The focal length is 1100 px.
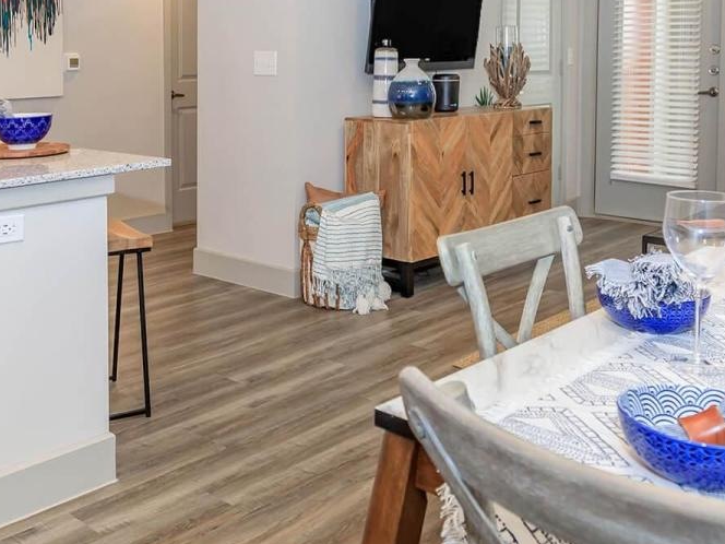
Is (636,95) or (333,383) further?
(636,95)

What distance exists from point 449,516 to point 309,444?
2.07 meters

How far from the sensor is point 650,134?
24.7 feet

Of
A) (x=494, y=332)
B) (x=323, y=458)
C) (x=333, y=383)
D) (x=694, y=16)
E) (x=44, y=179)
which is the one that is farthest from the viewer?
(x=694, y=16)

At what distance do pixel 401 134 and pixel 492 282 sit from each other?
0.95 m

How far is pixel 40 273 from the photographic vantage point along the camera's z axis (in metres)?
2.78

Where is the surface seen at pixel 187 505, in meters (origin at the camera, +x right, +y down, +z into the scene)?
(-0.46, 0.61, 2.88)

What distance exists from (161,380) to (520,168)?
2814 millimetres

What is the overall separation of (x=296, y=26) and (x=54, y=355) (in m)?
2.72

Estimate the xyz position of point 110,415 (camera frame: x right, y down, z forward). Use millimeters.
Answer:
(-815, 464, 3554)

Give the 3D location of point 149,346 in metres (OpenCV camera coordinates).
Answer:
(-0.86, 0.30, 4.41)

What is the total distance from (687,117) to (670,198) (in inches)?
234

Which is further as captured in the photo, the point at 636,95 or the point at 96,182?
the point at 636,95

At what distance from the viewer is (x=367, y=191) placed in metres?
5.35

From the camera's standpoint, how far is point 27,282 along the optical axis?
9.02 feet

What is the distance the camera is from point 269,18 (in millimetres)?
5233

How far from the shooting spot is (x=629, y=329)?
1702 millimetres

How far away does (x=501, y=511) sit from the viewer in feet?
4.17

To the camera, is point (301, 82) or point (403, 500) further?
point (301, 82)

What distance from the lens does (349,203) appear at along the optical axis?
507cm

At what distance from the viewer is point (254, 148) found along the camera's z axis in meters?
5.42

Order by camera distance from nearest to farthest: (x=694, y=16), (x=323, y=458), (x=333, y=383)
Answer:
(x=323, y=458) < (x=333, y=383) < (x=694, y=16)

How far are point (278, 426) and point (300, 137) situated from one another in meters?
2.09
